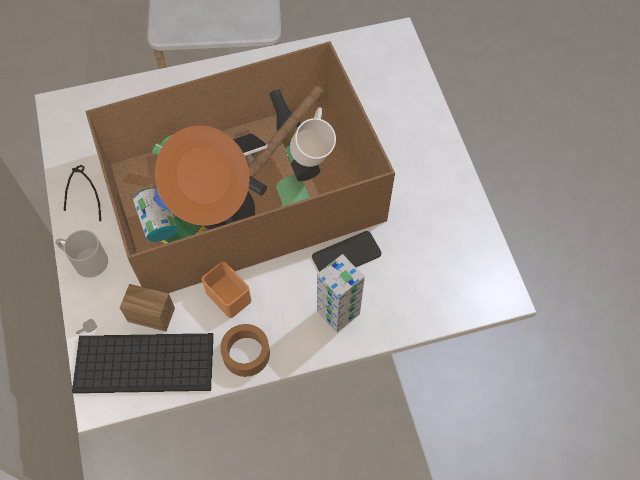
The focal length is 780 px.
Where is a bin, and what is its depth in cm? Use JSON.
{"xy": [226, 289], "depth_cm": 181.1}
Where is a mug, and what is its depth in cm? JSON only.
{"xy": [313, 141], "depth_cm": 180.6}
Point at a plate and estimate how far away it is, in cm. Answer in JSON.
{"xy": [202, 175], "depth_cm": 171.9}
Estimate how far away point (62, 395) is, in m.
2.326
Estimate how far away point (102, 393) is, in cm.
170.0
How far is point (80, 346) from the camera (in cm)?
173.4
